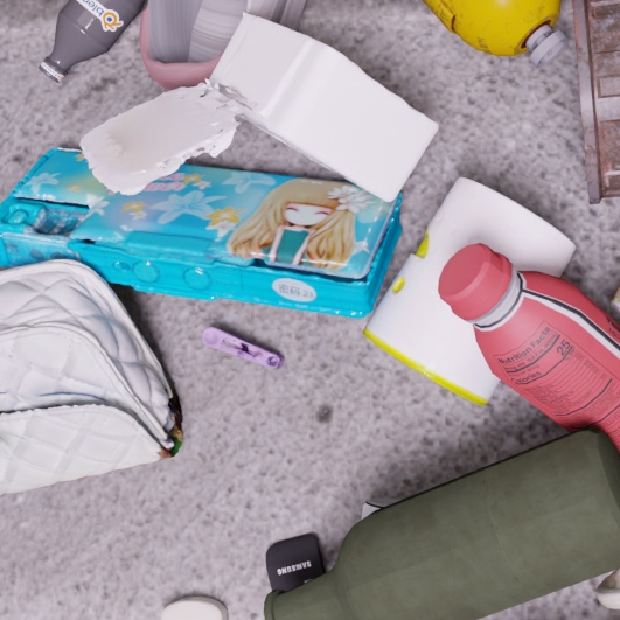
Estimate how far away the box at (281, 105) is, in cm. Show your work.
Edges: (83, 136), (428, 147)
Actual span ≈ 18.8 cm
Apparent span = √((428 - 83)² + (147 - 136)²) = 345 px
Focal length ≈ 1070 px
Depth = focal length · actual span / apparent span = 1070 · 18.8 / 345 = 58.3 cm
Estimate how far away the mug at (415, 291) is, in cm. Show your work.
Edges: (524, 207), (420, 374)
Actual span ≈ 11.3 cm
Apparent span = √((524 - 420)² + (374 - 207)²) = 197 px
Depth = focal length · actual span / apparent span = 1070 · 11.3 / 197 = 61.4 cm
